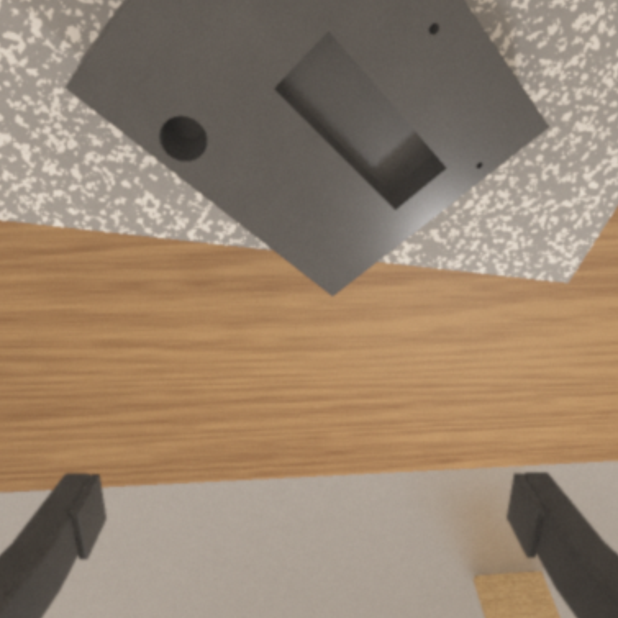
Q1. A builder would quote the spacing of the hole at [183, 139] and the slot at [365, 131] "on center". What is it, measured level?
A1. 11 centimetres.

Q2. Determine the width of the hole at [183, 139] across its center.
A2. 3 centimetres.

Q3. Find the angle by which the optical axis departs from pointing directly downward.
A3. 41°.

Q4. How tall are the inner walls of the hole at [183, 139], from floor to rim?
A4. 3 centimetres.

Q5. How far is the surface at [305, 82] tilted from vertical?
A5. 90°.

